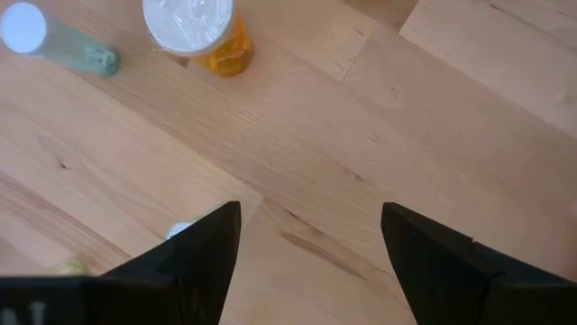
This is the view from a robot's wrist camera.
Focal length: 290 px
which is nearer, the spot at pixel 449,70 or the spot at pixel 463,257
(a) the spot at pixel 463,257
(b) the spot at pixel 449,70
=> a
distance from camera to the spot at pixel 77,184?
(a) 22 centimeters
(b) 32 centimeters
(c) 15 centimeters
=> a
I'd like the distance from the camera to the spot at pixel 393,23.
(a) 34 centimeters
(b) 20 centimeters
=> b
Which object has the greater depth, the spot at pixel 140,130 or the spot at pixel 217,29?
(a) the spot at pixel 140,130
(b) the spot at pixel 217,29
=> a
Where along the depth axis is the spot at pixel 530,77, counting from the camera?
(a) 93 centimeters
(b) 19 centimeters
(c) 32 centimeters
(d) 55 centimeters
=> b
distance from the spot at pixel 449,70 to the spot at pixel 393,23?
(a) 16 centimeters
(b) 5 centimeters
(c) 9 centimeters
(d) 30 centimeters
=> b
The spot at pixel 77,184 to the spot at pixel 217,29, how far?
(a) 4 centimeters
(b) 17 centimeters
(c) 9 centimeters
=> b
